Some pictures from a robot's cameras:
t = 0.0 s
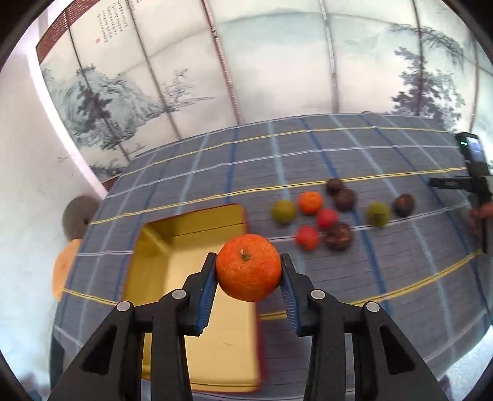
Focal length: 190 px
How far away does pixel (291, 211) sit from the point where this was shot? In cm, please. about 26.4 centimetres
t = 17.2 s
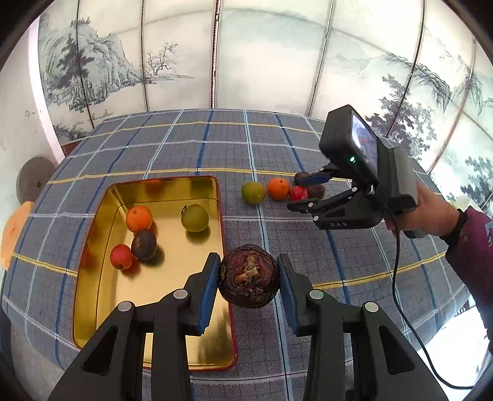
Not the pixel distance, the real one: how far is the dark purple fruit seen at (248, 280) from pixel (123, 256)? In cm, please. about 18.0 centimetres
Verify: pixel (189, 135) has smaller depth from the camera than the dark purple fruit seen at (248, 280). no
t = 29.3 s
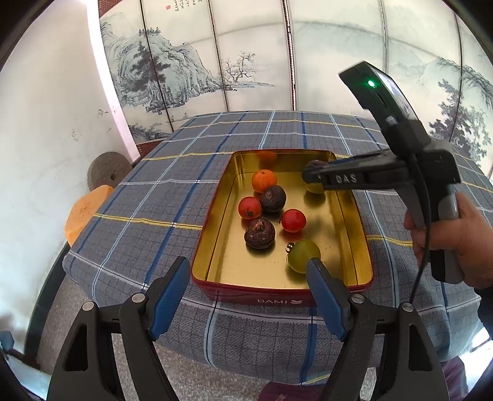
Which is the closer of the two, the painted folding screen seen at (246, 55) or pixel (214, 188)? pixel (214, 188)
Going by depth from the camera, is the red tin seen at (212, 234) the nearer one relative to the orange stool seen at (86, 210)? yes
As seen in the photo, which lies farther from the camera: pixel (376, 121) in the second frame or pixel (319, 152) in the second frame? pixel (376, 121) in the second frame
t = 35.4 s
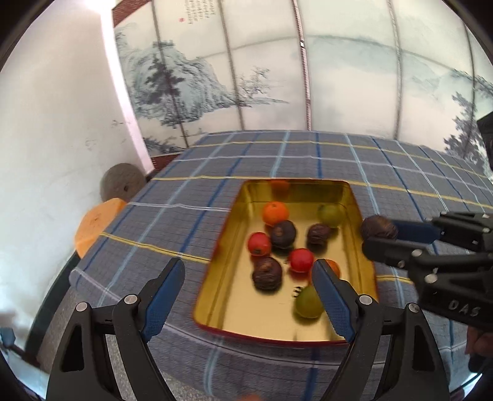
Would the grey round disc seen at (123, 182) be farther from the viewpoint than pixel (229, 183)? yes
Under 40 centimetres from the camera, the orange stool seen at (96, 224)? no
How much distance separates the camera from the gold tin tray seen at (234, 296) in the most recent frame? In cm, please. about 21.1 centimetres
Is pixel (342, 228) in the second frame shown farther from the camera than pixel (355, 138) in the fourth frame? no
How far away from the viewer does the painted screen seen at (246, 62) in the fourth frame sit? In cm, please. about 84.9 centimetres
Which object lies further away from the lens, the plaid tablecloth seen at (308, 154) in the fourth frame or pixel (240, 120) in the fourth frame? pixel (240, 120) in the fourth frame
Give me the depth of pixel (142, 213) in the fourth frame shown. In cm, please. about 37.8 centimetres
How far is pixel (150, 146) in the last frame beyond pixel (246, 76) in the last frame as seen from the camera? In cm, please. about 60.0 centimetres
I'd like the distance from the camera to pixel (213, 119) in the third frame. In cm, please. about 63.2 centimetres
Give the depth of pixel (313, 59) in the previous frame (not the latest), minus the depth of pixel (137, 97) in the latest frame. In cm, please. -53.2 centimetres
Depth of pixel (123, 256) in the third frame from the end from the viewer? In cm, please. about 19.0 centimetres
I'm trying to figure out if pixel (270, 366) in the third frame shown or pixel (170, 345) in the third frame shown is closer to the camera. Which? pixel (270, 366) in the third frame shown
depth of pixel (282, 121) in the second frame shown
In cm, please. about 52.8 centimetres
